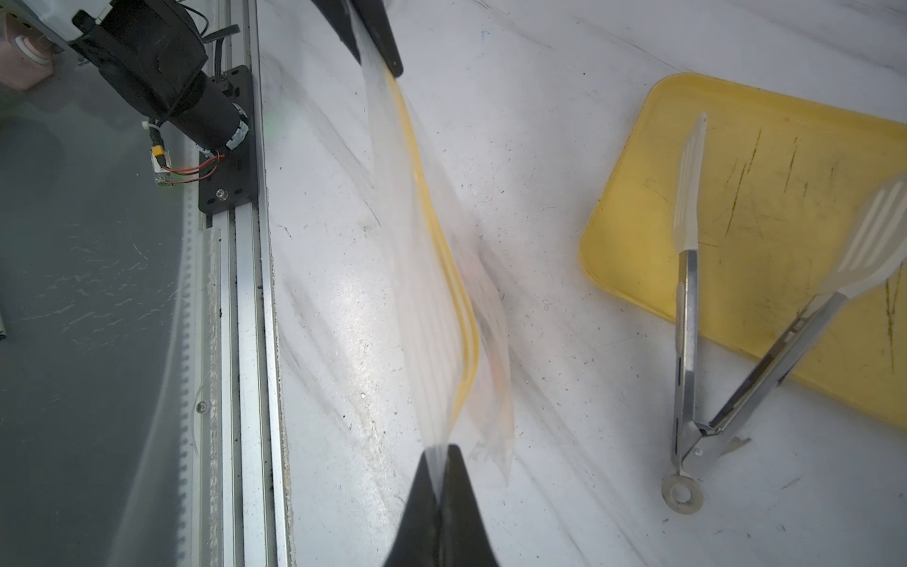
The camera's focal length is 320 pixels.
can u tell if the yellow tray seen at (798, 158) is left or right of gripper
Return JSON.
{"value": "right"}

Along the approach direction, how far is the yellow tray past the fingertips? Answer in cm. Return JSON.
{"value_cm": 22.8}

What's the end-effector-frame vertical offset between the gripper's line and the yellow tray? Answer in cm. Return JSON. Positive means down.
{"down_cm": -5.6}

